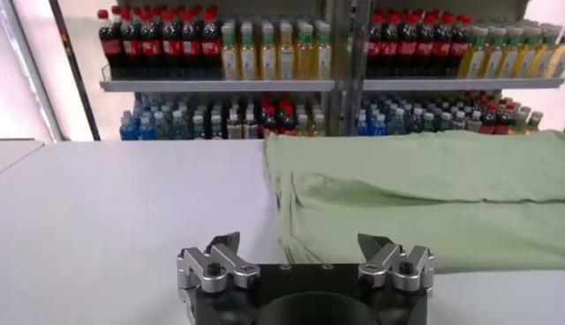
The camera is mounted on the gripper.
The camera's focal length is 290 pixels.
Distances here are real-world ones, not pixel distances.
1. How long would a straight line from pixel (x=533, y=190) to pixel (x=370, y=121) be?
92.2cm
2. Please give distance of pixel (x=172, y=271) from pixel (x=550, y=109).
247.1cm
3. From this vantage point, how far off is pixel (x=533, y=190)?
37.1cm
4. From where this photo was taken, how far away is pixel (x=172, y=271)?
25.4cm
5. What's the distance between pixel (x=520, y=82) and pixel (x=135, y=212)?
148.0cm
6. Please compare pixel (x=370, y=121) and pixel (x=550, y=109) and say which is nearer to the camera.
pixel (x=370, y=121)
